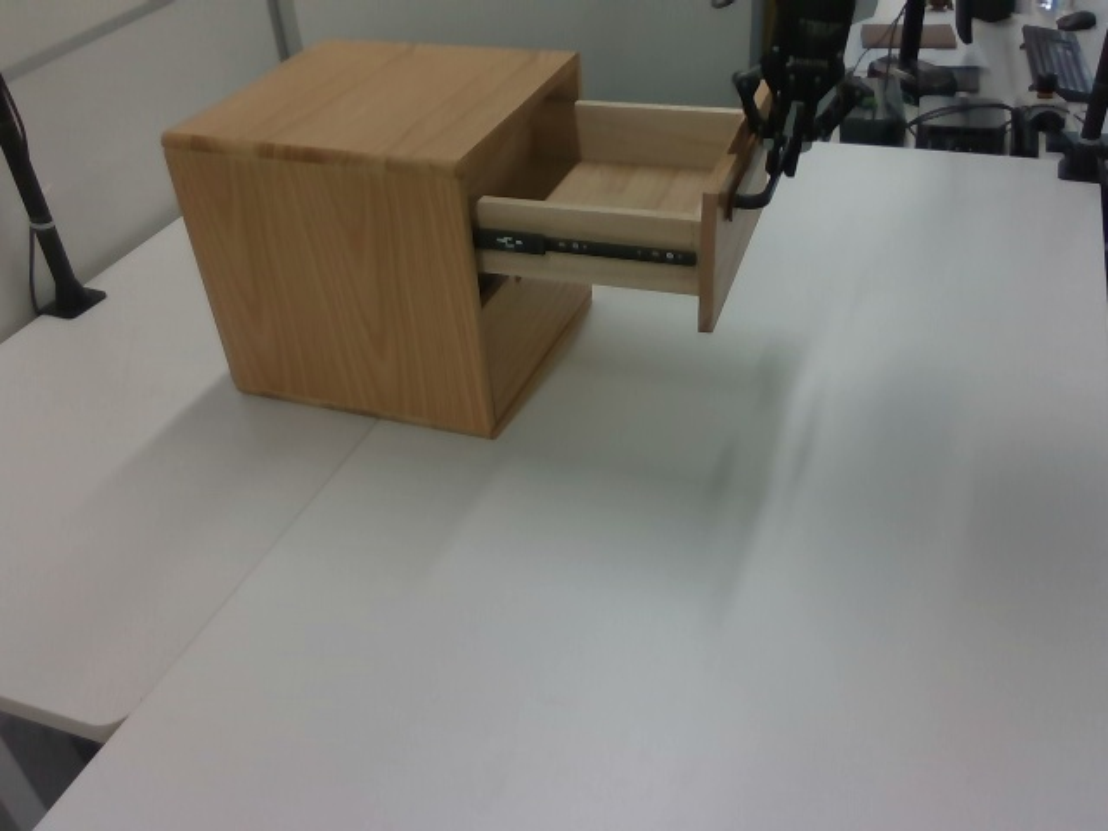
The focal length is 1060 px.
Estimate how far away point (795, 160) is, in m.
1.079
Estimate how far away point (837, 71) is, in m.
1.033
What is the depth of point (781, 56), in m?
1.023
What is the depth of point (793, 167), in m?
1.083
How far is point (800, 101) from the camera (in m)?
1.047
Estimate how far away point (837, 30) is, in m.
0.990
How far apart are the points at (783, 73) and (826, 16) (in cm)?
7.0
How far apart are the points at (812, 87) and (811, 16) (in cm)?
7.3
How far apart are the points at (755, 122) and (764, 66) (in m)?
0.054
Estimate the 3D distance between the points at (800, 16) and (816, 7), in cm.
1.6
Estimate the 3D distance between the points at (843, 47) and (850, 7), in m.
0.036
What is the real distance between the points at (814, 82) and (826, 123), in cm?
4.8
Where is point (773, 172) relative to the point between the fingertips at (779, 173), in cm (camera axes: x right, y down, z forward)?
-1.0, 0.1, -1.3
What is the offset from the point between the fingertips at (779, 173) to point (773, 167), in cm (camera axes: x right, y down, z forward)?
-1.0, -0.4, -1.3
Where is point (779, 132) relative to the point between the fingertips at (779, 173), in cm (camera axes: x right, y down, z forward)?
-0.8, -3.4, -3.6
